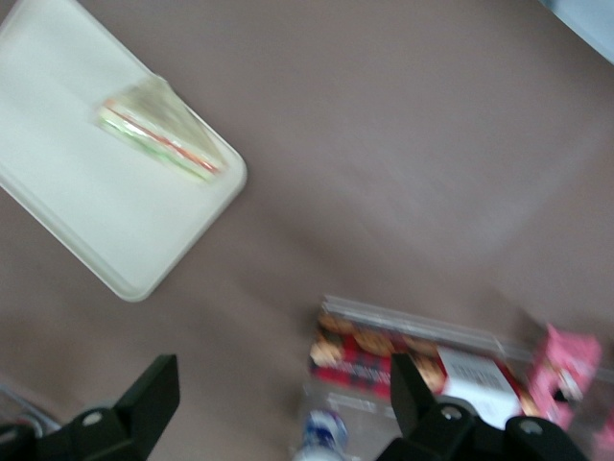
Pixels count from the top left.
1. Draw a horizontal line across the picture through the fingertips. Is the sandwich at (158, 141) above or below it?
above
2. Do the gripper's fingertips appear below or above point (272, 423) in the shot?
above
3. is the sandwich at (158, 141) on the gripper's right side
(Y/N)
N
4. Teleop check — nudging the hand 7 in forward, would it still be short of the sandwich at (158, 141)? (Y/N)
Y
